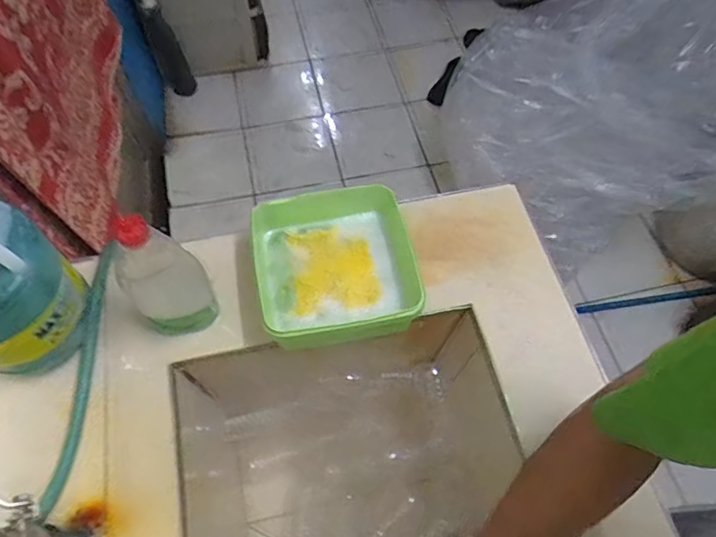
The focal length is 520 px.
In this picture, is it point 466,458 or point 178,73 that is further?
point 178,73

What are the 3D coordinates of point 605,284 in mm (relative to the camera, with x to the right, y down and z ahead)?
(763, 50, 1642)

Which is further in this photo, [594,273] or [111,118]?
[594,273]

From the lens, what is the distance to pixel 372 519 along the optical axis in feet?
2.875

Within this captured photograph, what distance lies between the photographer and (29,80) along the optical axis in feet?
2.864

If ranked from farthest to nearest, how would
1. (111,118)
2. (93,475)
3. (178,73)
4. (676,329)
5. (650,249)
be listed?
(178,73), (676,329), (650,249), (111,118), (93,475)

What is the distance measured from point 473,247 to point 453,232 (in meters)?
0.035

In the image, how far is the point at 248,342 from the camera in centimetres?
67.2

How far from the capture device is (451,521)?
2.764 ft

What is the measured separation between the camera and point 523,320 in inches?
27.37

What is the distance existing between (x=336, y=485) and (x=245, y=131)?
1575 millimetres

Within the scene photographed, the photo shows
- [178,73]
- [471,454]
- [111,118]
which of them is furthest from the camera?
[178,73]

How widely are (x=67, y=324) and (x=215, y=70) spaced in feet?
6.029

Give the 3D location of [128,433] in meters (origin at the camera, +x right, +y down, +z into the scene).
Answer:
(-0.281, 0.201, 0.626)

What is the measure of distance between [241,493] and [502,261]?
60.6 centimetres

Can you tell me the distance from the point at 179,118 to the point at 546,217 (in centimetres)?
159.4

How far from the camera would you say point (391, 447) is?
2.839ft

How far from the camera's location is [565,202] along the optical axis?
142.3 cm

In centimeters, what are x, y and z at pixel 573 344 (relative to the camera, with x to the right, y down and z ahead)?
(27.8, 9.8, 68.4)

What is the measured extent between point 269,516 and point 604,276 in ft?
3.992

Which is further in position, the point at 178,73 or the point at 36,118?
the point at 178,73

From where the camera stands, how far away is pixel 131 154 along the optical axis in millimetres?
1779

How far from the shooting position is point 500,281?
0.722 m
